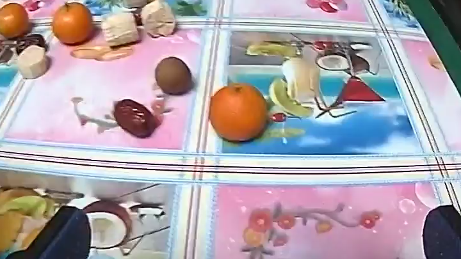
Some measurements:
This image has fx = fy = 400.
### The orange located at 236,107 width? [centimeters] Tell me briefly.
That'd be about 3.2 cm.

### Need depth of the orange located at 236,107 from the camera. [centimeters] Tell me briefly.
Roughly 21.2 cm.

